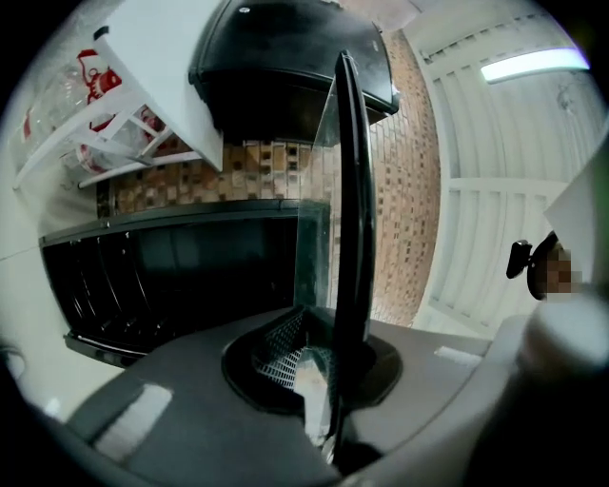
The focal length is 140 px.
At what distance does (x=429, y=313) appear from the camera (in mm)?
1386

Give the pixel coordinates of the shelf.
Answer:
(352, 191)

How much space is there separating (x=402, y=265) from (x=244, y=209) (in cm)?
116.8

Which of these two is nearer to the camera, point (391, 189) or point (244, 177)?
point (244, 177)

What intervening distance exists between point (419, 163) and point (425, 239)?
2.075ft

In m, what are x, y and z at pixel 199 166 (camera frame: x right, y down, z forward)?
(-0.441, -0.299, 0.473)

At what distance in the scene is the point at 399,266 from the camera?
0.973 meters

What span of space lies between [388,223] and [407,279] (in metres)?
0.600

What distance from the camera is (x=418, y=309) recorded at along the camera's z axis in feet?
4.254

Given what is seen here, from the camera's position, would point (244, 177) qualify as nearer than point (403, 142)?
Yes

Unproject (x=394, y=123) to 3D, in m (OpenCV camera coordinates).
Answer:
(0.581, -0.771, 0.705)

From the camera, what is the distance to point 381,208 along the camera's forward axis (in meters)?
0.797

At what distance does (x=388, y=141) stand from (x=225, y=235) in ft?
3.411

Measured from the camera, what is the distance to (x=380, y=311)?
102.4cm

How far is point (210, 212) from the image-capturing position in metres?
0.227

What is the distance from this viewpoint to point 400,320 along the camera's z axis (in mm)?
1192

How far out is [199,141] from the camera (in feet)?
0.859

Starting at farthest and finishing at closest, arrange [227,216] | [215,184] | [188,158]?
1. [215,184]
2. [188,158]
3. [227,216]
